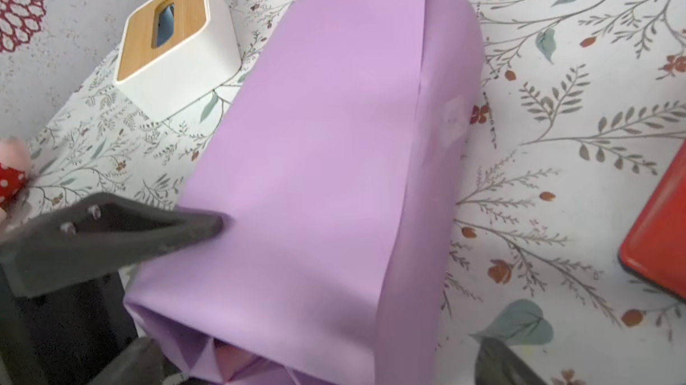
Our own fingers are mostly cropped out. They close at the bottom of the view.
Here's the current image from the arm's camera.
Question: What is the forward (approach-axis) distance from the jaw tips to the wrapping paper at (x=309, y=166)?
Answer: approx. 9.7cm

